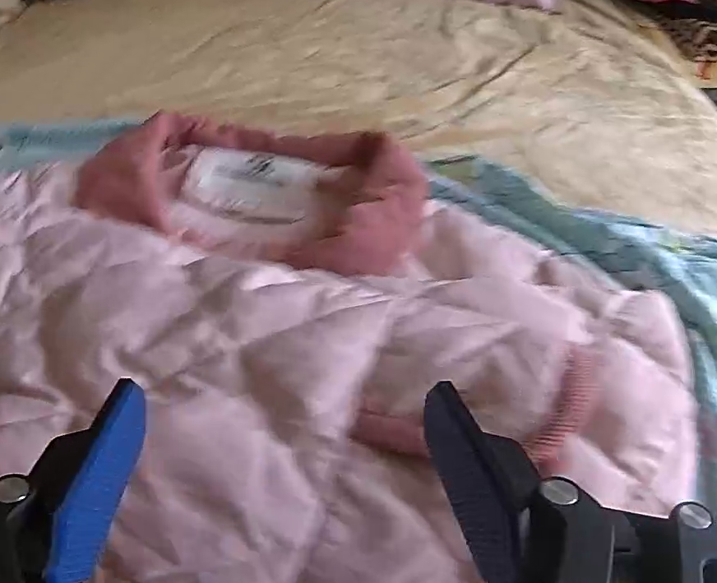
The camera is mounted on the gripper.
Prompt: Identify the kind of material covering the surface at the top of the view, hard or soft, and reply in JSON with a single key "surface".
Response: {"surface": "soft fabric"}

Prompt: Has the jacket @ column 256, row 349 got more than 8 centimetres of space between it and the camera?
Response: yes

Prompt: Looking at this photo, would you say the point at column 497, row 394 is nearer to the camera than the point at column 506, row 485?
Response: no

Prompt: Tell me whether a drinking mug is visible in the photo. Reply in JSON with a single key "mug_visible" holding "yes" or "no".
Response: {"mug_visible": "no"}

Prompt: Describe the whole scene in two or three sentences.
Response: A pale pink quilted jacket with a darker pink collar lies spread out, with a white label inside the neck. Blue-green patterned fabric shows around it, and a wrinkled beige cloth covers the area behind. The two jaws of a gripper reach in from the bottom of the view.

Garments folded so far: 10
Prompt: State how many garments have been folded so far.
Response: 10 garments

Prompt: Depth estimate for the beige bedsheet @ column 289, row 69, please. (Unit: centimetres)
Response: 54.2 centimetres

